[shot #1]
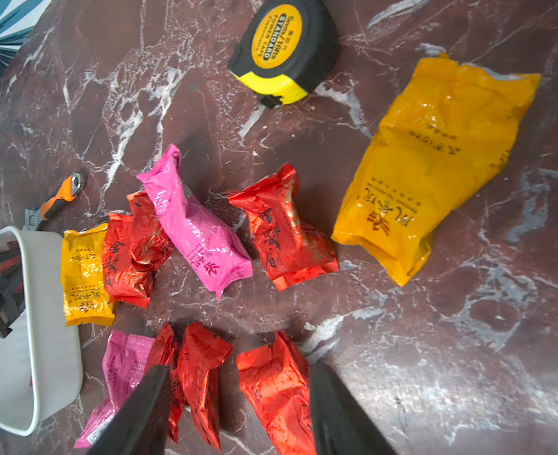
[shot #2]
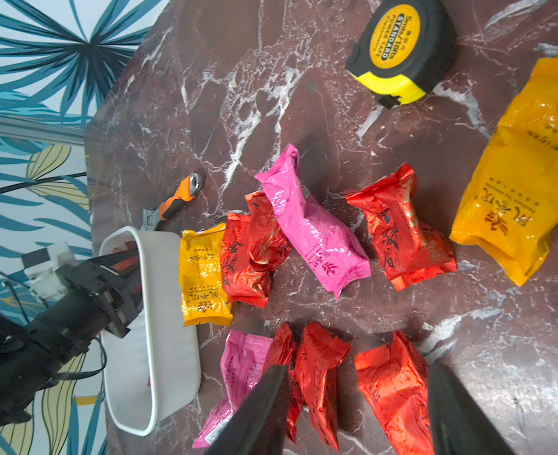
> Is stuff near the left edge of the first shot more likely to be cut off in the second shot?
no
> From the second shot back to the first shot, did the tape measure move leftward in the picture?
yes
